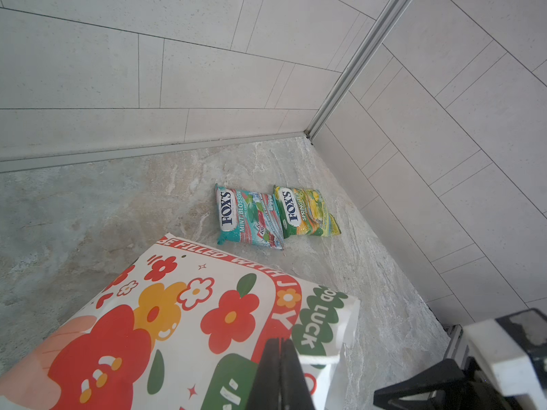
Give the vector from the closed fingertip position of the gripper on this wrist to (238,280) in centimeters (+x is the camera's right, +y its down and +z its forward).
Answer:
(-2.9, 0.1, 8.9)

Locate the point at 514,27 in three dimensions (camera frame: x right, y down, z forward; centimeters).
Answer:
(48.5, -33.2, 47.0)

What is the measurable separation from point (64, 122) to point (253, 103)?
370 mm

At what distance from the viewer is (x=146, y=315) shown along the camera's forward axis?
0.18 metres

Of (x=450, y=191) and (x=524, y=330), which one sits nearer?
(x=524, y=330)

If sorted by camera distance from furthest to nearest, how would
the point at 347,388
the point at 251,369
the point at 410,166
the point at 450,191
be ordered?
the point at 410,166 → the point at 450,191 → the point at 347,388 → the point at 251,369

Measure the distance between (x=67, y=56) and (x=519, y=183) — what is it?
2.824ft

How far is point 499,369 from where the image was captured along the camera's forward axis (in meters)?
0.13

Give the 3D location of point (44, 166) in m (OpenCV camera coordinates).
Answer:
(-0.371, -0.058, 0.384)

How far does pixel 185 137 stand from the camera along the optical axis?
0.55m

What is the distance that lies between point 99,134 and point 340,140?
68.4cm

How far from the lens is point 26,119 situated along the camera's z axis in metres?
0.35

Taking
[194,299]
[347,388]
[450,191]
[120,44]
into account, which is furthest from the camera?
[450,191]

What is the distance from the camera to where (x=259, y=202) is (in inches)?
21.49

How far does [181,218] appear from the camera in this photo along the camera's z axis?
441 millimetres

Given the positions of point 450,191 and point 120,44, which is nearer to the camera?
point 120,44

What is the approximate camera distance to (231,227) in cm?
47.4

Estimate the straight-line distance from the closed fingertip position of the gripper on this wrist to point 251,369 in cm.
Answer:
5.5

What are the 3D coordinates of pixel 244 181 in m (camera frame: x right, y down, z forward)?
(-0.071, -0.052, 0.564)

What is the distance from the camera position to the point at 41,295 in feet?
0.97

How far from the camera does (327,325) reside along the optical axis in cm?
13.8

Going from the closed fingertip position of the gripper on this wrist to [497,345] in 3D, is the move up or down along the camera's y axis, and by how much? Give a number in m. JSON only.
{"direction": "down", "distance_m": 0.027}

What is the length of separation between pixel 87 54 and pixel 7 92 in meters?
0.11

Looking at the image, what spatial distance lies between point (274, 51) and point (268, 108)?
0.479 feet

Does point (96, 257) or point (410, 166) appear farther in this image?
point (410, 166)

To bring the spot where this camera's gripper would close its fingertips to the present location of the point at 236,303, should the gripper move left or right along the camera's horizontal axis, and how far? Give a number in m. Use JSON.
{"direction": "left", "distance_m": 0.028}

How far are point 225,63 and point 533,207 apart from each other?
2.370 feet
